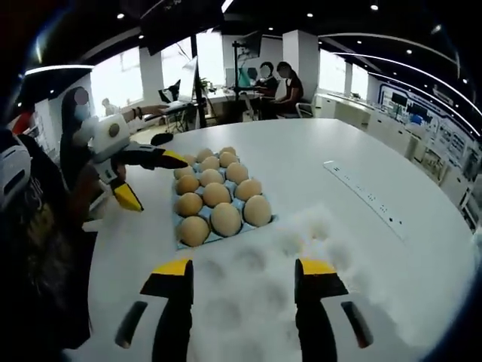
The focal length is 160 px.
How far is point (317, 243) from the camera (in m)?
0.180
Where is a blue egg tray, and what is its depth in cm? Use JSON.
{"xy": [205, 213], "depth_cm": 22.2}
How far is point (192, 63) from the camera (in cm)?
60.5
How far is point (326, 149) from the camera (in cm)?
47.7
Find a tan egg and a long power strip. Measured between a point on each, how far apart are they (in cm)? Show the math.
Tan egg: pixel (224, 216), depth ≈ 20.4 cm
Long power strip: pixel (349, 179), depth ≈ 34.1 cm
Offset in the image plane ≈ 29.8 cm
Depth offset = 34.1 − 20.4 = 13.7 cm
Distance = √(offset in the image plane² + depth offset²) = √(29.8² + 13.7²) = 32.8 cm
